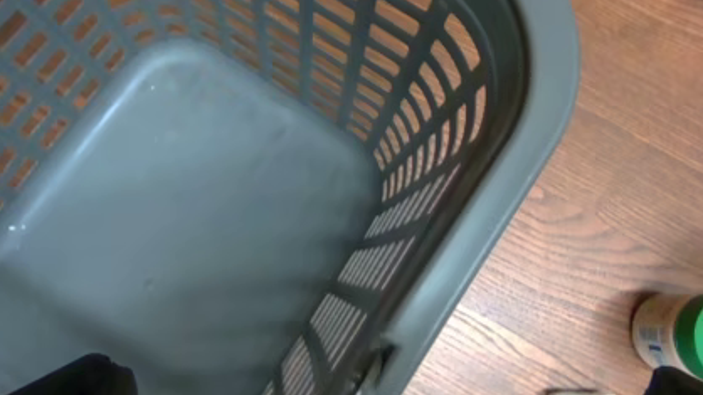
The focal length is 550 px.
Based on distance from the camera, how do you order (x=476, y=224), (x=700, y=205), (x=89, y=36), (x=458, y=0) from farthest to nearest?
(x=700, y=205) → (x=89, y=36) → (x=458, y=0) → (x=476, y=224)

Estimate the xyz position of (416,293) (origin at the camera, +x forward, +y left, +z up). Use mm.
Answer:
(172, -21, -30)

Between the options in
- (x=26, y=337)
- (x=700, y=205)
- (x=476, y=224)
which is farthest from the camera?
(x=700, y=205)

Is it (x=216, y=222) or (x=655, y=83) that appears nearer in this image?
(x=216, y=222)

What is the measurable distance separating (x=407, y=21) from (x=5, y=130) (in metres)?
0.272

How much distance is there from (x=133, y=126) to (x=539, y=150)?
346mm

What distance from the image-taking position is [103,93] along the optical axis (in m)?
0.425

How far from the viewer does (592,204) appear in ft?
1.548

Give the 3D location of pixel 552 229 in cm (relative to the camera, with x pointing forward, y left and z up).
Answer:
(46.6, -17.5, -2.8)

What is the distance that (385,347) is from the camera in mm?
168

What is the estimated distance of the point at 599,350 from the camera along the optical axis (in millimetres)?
449

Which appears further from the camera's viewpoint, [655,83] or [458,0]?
[655,83]

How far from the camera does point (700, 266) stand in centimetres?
46.5

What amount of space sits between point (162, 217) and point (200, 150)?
6.0cm

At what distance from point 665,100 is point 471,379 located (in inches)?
12.33

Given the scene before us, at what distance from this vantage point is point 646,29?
19.88 inches

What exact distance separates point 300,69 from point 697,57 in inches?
15.24

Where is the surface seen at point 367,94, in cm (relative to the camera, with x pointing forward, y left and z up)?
(35.7, -1.1, 6.7)

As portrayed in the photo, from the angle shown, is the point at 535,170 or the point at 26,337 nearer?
the point at 535,170

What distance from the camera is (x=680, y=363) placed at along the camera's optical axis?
38.8cm

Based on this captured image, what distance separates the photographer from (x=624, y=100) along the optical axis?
0.491 m

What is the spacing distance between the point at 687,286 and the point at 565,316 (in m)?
0.115

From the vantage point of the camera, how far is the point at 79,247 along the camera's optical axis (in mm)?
419
